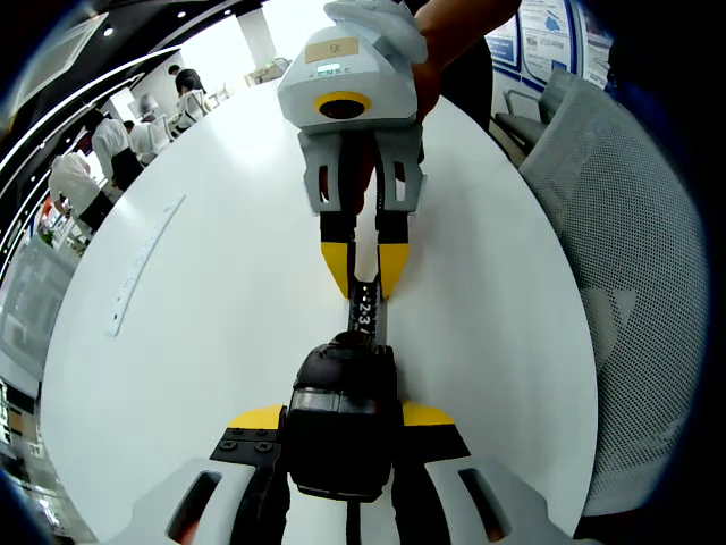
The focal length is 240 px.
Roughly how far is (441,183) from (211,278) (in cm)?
28.9

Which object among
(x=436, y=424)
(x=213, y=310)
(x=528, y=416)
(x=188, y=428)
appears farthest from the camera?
(x=213, y=310)

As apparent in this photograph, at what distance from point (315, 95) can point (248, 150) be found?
435mm

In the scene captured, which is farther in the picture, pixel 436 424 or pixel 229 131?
pixel 229 131

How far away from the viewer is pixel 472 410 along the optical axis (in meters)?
0.14

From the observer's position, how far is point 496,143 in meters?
0.29

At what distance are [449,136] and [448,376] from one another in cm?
35.7

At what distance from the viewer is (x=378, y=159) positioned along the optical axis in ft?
0.49

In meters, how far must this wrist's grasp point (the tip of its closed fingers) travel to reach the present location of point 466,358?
0.09

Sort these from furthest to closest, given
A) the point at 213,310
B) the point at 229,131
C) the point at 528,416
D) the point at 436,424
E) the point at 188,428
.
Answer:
the point at 229,131 → the point at 213,310 → the point at 188,428 → the point at 528,416 → the point at 436,424

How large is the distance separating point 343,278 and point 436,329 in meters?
0.08

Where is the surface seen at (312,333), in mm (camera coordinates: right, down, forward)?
(-31, 37, 189)

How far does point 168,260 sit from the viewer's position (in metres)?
0.28

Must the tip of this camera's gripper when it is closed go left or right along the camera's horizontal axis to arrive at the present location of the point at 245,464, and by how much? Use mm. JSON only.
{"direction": "left", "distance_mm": 37}

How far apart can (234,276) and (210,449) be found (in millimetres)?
176

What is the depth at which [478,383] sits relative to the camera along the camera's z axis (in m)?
0.14

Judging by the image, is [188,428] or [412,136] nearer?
[412,136]

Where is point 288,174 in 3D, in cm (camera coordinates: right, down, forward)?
(-9.3, -16.7, 32.0)

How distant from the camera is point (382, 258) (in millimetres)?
173

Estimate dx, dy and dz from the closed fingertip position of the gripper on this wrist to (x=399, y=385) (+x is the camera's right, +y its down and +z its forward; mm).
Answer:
(30, 10, 41)

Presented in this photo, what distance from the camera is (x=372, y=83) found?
0.270 feet

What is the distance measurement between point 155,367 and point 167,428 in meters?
0.07

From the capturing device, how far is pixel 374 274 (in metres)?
0.21

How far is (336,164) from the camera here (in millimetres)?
155

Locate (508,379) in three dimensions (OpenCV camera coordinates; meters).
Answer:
(0.115, 0.068, 0.140)

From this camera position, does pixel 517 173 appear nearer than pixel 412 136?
No

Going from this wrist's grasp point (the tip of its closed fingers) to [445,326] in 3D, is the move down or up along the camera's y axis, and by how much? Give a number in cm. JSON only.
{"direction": "up", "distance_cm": 2.9}
